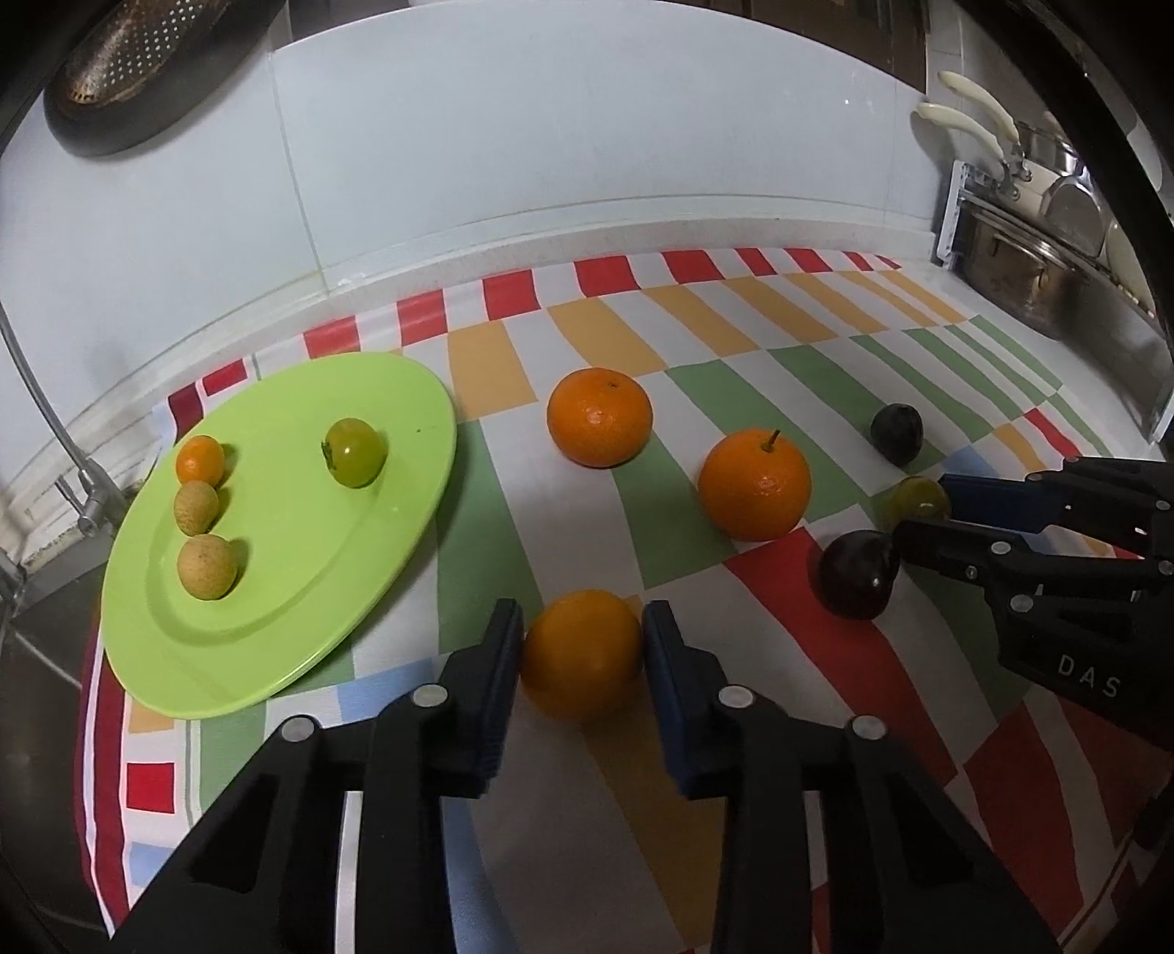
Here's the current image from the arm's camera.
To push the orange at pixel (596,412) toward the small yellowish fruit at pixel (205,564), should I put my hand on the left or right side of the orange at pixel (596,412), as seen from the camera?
right
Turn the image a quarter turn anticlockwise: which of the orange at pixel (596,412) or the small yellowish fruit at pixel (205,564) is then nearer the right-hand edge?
the small yellowish fruit
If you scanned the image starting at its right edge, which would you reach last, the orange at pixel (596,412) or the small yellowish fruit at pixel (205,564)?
the small yellowish fruit
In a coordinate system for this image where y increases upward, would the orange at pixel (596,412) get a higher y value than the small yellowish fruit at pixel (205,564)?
yes
